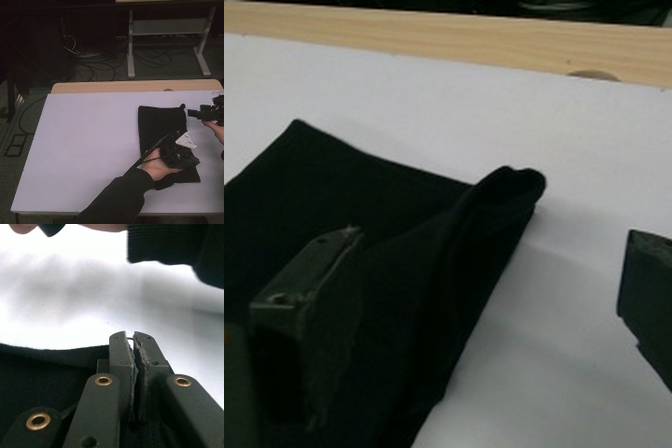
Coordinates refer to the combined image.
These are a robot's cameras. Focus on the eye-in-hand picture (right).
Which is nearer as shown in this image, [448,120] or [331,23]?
[448,120]

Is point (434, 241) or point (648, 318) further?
point (434, 241)

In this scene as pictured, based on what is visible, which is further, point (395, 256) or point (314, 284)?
point (395, 256)

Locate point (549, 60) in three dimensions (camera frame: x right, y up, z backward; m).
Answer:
(0.077, 0.124, -0.305)

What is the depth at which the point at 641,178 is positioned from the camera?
196mm

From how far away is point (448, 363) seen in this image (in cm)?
15.9

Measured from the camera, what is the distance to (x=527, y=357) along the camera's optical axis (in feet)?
0.52

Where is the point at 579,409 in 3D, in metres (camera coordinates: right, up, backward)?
(0.047, -0.066, -0.144)

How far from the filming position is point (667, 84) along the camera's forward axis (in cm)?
26.1

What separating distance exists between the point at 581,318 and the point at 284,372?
0.13 meters

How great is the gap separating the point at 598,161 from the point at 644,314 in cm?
13.4

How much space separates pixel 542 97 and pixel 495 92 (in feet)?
0.10

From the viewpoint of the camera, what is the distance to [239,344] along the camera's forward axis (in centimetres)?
6.3

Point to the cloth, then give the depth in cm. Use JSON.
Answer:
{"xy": [243, 243], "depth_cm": 23.1}

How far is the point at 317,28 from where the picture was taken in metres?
0.44

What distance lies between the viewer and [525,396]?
0.15 m

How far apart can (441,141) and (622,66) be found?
144 mm

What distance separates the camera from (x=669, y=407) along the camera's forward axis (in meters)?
0.14
